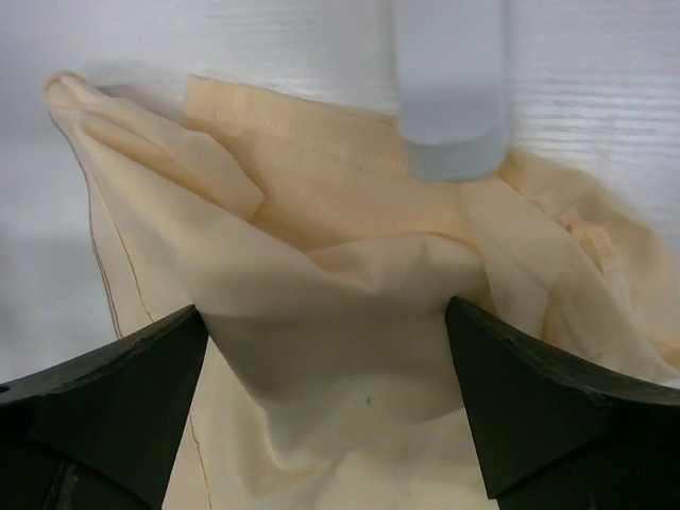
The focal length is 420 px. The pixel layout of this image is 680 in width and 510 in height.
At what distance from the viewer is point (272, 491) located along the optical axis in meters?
0.19

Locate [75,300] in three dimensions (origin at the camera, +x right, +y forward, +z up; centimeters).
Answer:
(-13.0, 20.4, -2.1)

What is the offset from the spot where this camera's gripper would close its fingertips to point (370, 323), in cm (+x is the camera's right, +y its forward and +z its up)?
(1.5, -0.3, -0.3)

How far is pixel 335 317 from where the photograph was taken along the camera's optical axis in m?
0.14

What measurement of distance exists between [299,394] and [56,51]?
174 millimetres

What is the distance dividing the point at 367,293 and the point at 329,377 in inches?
1.54

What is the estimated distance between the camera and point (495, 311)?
5.52 inches

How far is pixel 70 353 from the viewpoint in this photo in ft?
0.70

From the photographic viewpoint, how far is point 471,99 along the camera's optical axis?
0.385 ft

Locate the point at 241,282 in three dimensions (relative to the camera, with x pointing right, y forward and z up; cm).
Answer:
(-3.2, 13.5, -0.8)

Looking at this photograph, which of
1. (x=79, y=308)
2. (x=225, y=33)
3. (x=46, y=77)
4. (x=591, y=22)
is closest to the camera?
(x=591, y=22)

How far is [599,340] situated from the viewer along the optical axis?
0.431 feet

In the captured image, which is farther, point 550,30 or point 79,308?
point 79,308

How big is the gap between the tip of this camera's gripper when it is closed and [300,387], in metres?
0.03

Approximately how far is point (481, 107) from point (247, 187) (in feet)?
0.27

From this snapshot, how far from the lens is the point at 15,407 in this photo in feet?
0.21

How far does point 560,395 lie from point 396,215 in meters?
0.08

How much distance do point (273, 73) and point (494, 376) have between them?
0.12 meters

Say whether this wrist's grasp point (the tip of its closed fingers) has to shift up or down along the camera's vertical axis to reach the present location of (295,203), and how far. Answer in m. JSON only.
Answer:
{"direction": "up", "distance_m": 0.039}

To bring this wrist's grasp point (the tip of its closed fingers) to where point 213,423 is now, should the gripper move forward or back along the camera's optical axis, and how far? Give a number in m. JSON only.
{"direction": "forward", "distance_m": 0.041}

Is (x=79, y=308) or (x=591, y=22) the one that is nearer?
(x=591, y=22)

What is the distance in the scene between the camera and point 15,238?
0.21 m

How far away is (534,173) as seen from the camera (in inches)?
5.25

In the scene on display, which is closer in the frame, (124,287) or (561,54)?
(561,54)

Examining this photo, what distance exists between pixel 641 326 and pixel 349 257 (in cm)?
9.7

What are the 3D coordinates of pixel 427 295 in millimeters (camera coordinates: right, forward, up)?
(29, 143, -13)

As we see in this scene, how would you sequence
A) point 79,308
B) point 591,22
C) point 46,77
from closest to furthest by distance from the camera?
point 591,22 < point 46,77 < point 79,308
